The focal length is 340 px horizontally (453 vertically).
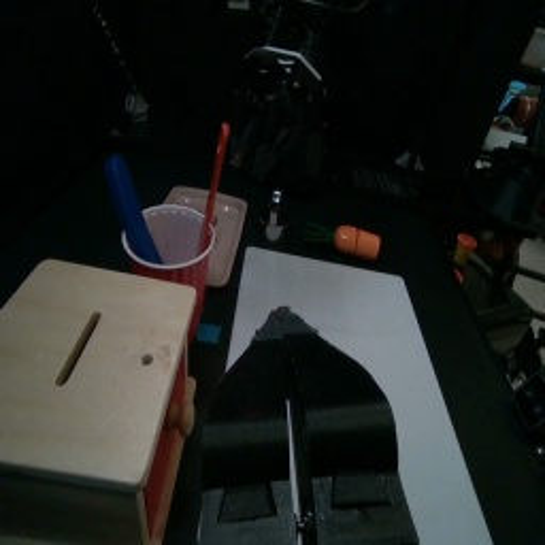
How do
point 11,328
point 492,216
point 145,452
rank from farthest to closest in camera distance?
1. point 492,216
2. point 11,328
3. point 145,452

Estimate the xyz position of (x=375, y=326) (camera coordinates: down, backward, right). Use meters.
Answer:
(0.058, -0.490, 0.150)

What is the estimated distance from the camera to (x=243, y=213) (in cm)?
63.8

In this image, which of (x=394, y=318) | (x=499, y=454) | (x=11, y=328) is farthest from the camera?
(x=394, y=318)

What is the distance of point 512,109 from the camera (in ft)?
4.928

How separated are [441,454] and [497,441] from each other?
0.260 ft

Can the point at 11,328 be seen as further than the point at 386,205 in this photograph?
No

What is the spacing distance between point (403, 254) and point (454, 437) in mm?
296

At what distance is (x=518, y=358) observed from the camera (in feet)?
3.314

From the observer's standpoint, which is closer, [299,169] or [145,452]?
[145,452]

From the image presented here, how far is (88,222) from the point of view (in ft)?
1.879

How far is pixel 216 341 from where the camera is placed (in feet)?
1.429

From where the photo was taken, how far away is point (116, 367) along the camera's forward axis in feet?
0.822

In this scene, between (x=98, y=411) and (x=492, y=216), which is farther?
(x=492, y=216)

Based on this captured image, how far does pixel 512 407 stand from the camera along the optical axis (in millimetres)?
425

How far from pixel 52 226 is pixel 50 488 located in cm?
44.1

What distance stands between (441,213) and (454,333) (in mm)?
330

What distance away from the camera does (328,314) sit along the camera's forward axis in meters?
0.494

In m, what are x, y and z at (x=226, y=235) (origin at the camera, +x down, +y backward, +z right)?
(-0.052, -0.592, -0.083)

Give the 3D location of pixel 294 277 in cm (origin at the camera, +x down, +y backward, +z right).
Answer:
(0.4, -53.8, 3.4)

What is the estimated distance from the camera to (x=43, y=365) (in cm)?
24.3

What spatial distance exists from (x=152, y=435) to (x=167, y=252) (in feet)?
0.759

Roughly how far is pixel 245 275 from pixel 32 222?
14.36 inches
